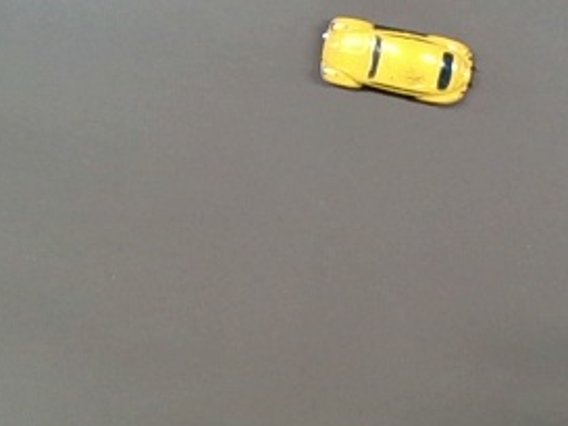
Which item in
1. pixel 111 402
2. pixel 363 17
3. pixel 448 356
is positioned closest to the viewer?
pixel 363 17

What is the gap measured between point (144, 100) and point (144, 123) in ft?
0.056

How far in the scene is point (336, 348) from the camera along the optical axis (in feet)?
2.052

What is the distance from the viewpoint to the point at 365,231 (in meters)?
0.606

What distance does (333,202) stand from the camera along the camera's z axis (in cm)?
60.5

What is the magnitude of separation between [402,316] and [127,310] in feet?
0.698

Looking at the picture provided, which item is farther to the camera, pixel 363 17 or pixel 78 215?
pixel 78 215

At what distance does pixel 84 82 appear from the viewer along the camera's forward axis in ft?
2.002

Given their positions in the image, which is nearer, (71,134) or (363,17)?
(363,17)

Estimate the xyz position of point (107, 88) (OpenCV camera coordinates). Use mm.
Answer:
(-131, -94, 609)

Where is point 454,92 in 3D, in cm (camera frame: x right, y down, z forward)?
(12.1, -8.5, 55.9)

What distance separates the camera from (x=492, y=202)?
59.1 cm

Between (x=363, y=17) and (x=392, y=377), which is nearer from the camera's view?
(x=363, y=17)

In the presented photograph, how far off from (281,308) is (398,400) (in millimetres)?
116

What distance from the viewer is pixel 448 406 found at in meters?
0.623

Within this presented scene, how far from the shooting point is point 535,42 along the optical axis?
56.6 cm

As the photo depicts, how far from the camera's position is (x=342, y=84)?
57.3cm

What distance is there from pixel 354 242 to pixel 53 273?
0.236 metres

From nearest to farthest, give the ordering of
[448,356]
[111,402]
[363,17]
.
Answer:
1. [363,17]
2. [448,356]
3. [111,402]

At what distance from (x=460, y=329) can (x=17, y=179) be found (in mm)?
358

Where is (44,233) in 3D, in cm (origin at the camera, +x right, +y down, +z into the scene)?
(-18.3, 1.6, 63.6)

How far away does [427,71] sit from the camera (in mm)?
547

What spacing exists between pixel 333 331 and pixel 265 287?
0.205 feet
